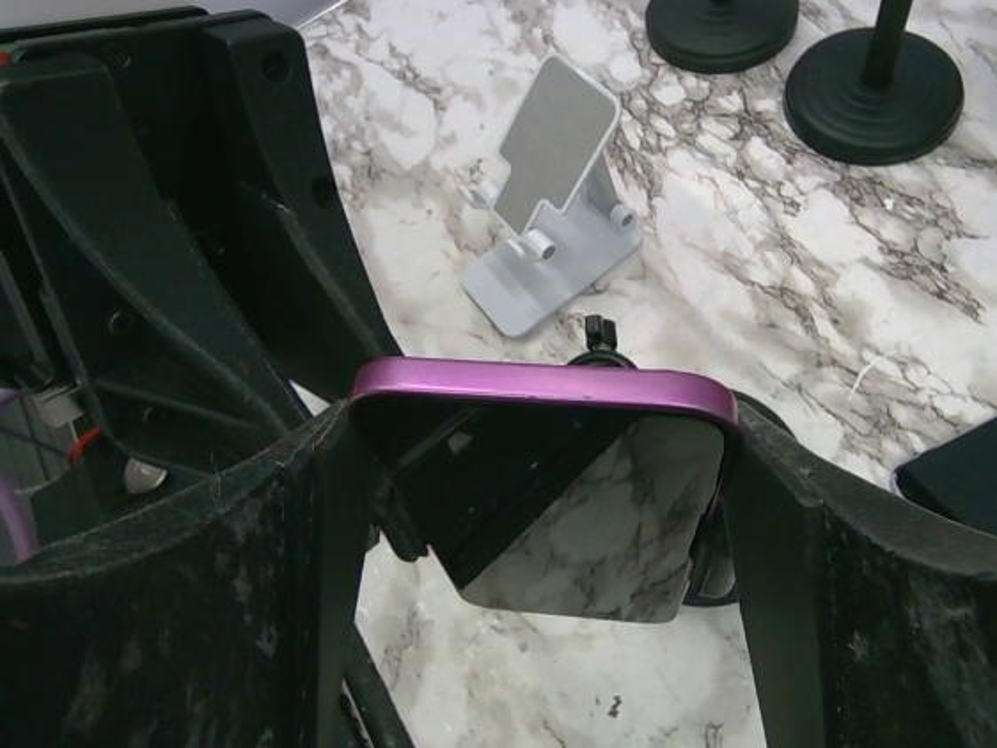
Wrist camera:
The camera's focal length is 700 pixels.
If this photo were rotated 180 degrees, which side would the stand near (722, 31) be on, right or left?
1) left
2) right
1) left
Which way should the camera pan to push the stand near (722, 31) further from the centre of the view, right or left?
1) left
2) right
1) left
